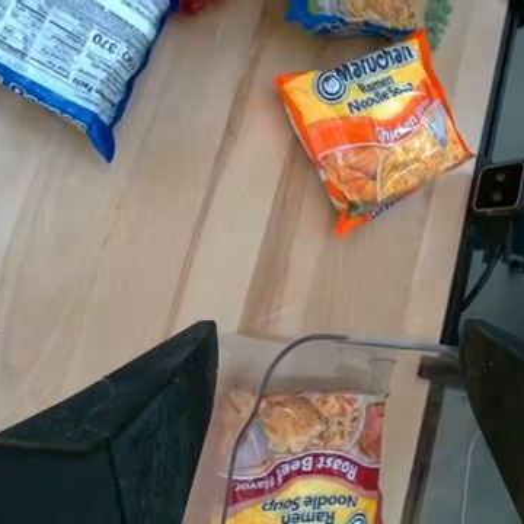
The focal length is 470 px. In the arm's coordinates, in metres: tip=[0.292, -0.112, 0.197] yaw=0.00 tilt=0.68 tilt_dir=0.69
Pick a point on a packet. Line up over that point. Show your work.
Packet: at (368, 108)
Where the gripper would land: (139, 319)
Error right in the picture ≈ 0.141 m
Error up in the picture ≈ 0.142 m
Picture right, in the arm's axes = (cos(yaw), sin(yaw)) = (cos(0.00), sin(0.00)) = (1.000, 0.000)
Picture up, in the arm's axes = (-sin(yaw), cos(yaw)) = (0.000, 1.000)
Move = error right × picture right + error up × picture up = 0.141 × (1.000, 0.000) + 0.142 × (0.000, 1.000) = (0.141, 0.142) m
Goal = tip + move = (0.292, -0.112) + (0.141, 0.142) = (0.433, 0.030) m
Length of the move = √(0.141² + 0.142²) = 0.200 m
Lined up before moving (within 0.02 m)? 0.200 ≥ 0.02, so no
